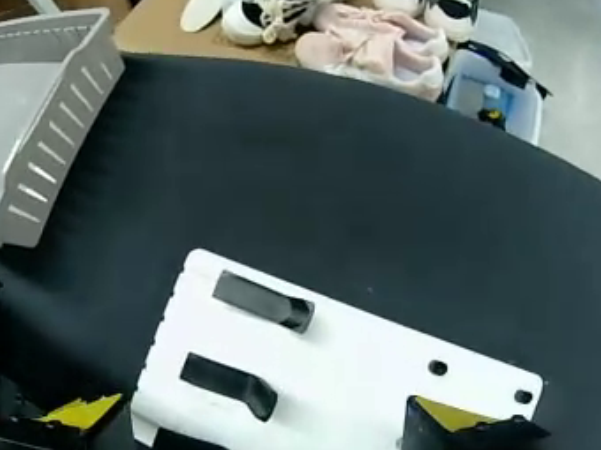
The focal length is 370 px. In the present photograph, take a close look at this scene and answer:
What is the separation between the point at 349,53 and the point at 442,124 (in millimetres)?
303

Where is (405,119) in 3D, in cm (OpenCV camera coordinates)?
(9.2, -9.4, 30.9)

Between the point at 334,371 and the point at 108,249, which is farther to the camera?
the point at 108,249

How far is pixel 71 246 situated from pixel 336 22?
55.0 cm

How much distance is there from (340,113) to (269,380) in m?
0.224

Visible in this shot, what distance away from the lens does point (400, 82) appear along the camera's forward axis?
520 millimetres

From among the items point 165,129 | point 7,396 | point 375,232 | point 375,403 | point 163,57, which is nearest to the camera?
point 7,396

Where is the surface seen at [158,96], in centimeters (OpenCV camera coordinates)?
(-13.6, -13.0, 33.2)

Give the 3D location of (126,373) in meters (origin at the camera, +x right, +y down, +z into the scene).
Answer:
(-0.138, 0.117, 0.256)

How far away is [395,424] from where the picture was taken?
23.0 centimetres

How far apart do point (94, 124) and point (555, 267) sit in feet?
1.484

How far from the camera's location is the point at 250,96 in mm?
324

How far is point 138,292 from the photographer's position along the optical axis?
275 mm

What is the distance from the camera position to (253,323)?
25.6 centimetres

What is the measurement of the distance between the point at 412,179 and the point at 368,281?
0.092 m

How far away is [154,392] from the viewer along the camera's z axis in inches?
9.58

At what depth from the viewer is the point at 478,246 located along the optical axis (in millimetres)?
274

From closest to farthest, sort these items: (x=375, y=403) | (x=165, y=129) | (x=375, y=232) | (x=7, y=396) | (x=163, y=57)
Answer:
(x=7, y=396) < (x=375, y=403) < (x=375, y=232) < (x=165, y=129) < (x=163, y=57)

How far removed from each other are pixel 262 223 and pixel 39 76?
0.361 meters

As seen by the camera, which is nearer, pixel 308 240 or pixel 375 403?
pixel 375 403

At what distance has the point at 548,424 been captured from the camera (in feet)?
0.746

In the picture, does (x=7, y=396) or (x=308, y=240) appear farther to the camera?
(x=308, y=240)

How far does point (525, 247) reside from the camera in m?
0.271
